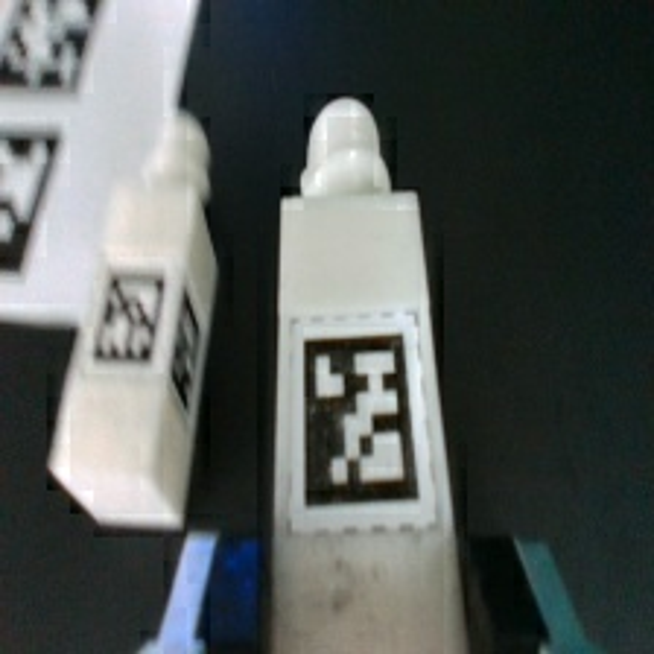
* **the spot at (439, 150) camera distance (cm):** 19
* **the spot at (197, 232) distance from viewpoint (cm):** 16
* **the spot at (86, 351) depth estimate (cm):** 14
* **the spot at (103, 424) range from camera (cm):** 13
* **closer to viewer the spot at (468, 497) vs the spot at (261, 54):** spot at (468, 497)
